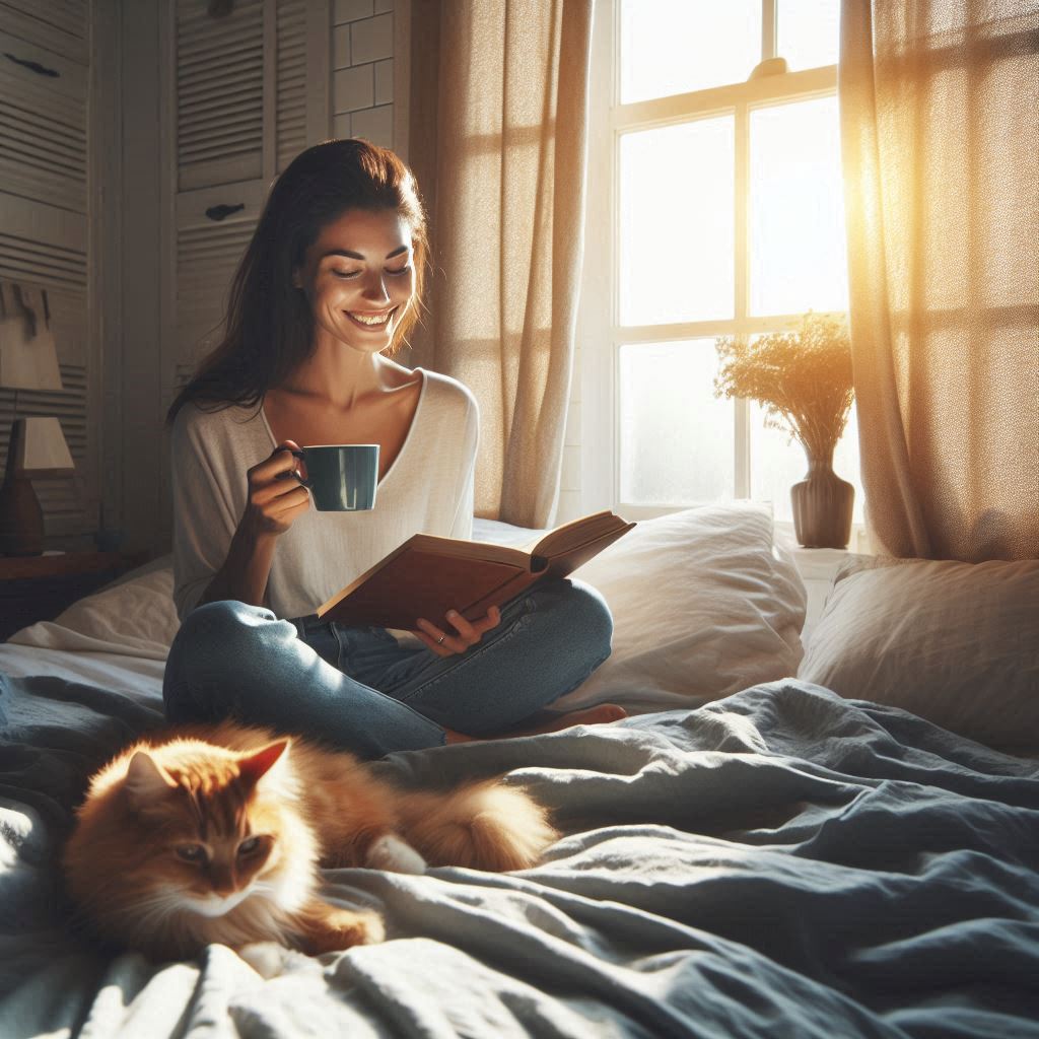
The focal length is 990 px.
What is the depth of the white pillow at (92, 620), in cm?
205.5
